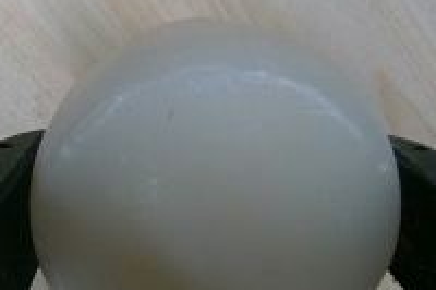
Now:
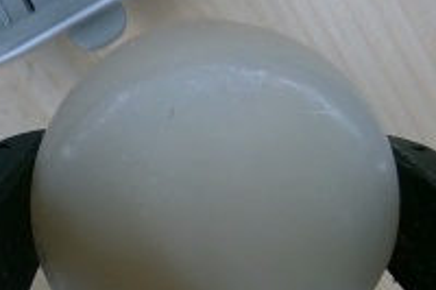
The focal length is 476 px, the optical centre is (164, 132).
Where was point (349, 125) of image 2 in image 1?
moved
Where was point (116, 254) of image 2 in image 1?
moved
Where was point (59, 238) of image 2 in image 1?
on the gripper
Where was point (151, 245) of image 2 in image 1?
moved
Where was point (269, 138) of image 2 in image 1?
moved
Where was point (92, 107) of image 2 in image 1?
moved
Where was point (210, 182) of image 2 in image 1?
moved
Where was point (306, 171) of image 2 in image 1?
moved
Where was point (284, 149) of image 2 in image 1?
moved
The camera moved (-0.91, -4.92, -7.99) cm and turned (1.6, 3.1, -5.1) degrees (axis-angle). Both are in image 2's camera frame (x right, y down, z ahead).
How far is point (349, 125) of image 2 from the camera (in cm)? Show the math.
In image 1: it moved, so can't triangulate
Depth ≈ 7.5 cm
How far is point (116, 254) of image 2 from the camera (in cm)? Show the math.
In image 1: it moved, so can't triangulate
Depth ≈ 8.0 cm
